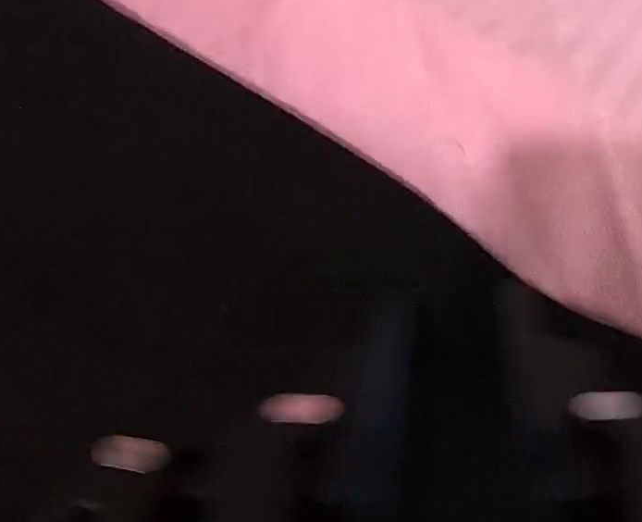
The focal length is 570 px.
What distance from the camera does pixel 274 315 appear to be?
0.383 feet

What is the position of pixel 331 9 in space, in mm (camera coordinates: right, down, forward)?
(1, -71, 151)

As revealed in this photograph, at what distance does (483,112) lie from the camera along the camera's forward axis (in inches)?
5.31

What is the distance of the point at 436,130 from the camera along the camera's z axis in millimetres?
136

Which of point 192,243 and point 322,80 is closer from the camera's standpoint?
point 192,243

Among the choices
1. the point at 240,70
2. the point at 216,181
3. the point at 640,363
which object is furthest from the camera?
the point at 240,70

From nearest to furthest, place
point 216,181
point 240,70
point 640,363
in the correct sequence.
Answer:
1. point 640,363
2. point 216,181
3. point 240,70

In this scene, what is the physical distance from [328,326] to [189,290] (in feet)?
0.099

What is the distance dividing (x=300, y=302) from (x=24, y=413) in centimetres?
7.5

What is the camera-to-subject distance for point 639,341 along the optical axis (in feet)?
0.365

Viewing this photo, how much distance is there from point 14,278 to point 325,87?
0.307ft

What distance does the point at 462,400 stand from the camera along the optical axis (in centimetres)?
11.4

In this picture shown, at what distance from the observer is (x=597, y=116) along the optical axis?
0.128 m

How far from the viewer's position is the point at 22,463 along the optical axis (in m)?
0.120

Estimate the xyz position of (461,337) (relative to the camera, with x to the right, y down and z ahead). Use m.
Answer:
(0.029, 0.016, 0.117)

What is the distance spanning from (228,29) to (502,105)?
8.1 centimetres

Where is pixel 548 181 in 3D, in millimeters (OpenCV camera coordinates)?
(54, -18, 127)

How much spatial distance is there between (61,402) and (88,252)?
0.113ft

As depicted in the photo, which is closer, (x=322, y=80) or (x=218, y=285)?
(x=218, y=285)

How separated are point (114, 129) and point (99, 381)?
0.198ft

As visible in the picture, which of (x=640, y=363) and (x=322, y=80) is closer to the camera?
(x=640, y=363)

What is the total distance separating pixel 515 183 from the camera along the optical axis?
12.8 centimetres

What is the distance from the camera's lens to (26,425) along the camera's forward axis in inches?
4.78
